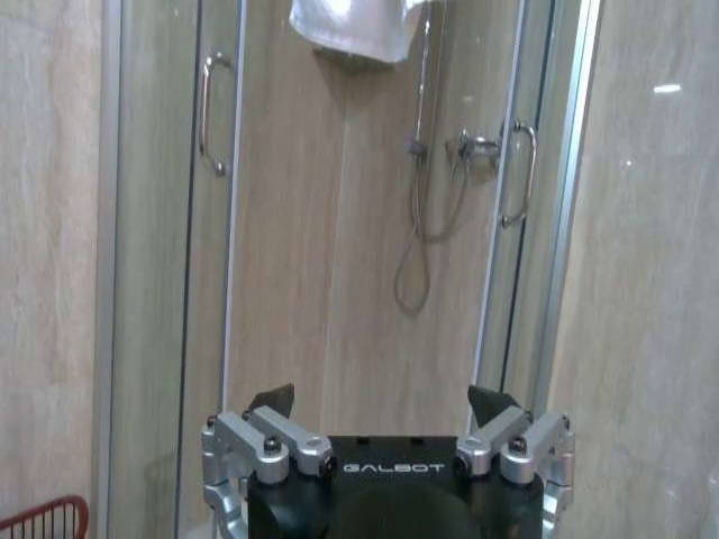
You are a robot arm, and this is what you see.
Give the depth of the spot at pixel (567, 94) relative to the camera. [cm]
Approximately 83.7 cm.
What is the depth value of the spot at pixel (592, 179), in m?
Approximately 0.831 m.
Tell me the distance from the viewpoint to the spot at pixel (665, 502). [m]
About 0.783 m from the camera.
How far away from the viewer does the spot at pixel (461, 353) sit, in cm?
Depth: 109.6 cm.
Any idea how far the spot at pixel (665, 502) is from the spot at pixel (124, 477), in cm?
roughly 127.0 cm
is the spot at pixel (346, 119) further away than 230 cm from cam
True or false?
false
